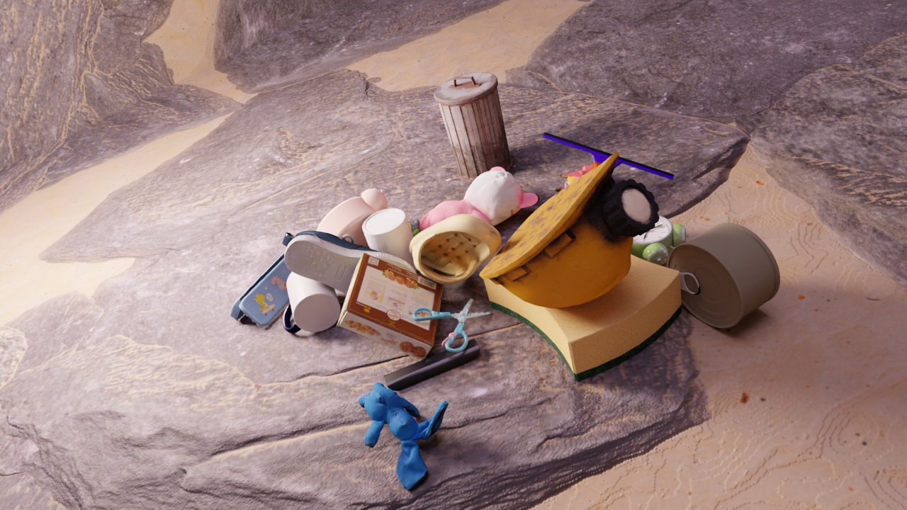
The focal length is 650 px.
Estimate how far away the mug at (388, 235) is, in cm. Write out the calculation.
Opposite edges: (369, 215), (414, 270)
Actual size parallel to the image plane ≈ 12.6 cm
Apparent size = sqrt((414 - 369)^2 + (270 - 215)^2) = 71 px
Distance from the camera = focal length * actual size / apparent size = 650 * 12.6 / 71 = 115.4 cm
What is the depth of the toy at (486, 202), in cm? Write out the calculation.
Opposite edges: (419, 229), (514, 177)
Actual size parallel to the image plane ≈ 20.2 cm
Apparent size = sqrt((514 - 419)^2 + (229 - 177)^2) = 108 px
Distance from the camera = focal length * actual size / apparent size = 650 * 20.2 / 108 = 121.6 cm
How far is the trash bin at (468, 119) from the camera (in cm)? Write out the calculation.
Opposite edges: (462, 74), (488, 170)
Actual size parallel to the image plane ≈ 20.6 cm
Apparent size = sqrt((488 - 462)^2 + (170 - 74)^2) = 99 px
Distance from the camera = focal length * actual size / apparent size = 650 * 20.6 / 99 = 135.3 cm
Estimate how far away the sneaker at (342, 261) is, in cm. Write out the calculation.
Opposite edges: (297, 233), (413, 272)
Actual size parallel to the image plane ≈ 20.8 cm
Apparent size = sqrt((413 - 297)^2 + (272 - 233)^2) = 122 px
Distance from the camera = focal length * actual size / apparent size = 650 * 20.8 / 122 = 110.8 cm
